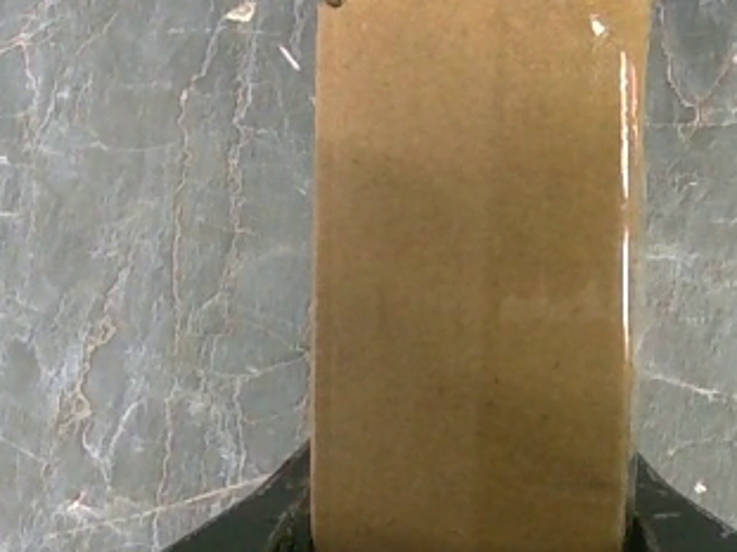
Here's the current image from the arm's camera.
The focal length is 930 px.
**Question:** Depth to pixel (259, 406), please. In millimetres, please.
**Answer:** 249 mm.

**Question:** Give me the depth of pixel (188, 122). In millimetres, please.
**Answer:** 252 mm.

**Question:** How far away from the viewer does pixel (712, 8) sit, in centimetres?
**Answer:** 20.8 cm.

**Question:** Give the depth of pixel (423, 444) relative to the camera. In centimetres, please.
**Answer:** Pixel (423, 444) sits about 9.3 cm away.

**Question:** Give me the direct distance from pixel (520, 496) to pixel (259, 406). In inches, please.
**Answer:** About 6.5 in, straight-line.

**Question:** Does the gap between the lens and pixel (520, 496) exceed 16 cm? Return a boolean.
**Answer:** false

